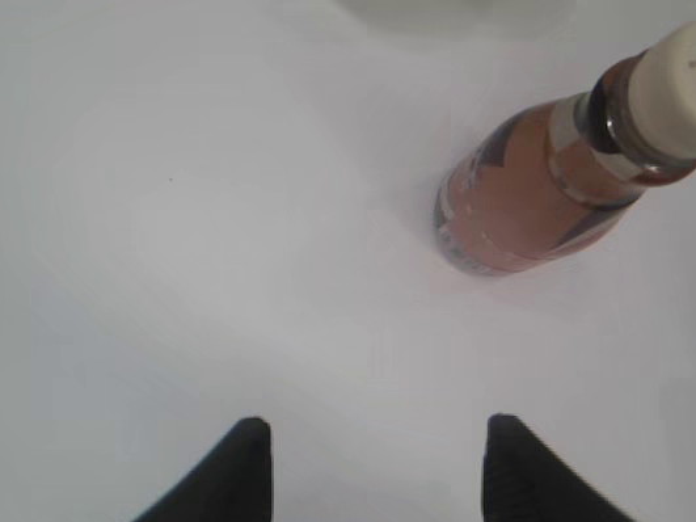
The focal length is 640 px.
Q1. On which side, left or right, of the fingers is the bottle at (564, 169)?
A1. right

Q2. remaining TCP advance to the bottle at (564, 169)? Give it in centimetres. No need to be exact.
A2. 10 cm

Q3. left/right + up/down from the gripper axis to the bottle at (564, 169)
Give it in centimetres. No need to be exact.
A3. right: 6 cm, then up: 4 cm

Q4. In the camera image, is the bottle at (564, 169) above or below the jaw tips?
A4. above

